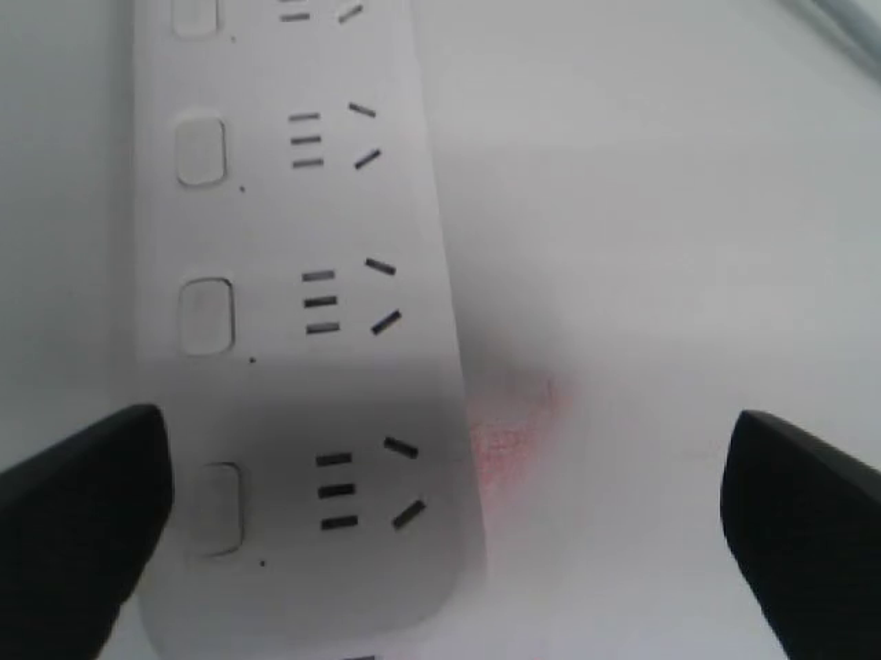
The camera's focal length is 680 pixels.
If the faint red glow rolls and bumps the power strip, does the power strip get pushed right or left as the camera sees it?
left

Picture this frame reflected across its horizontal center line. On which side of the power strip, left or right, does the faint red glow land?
right

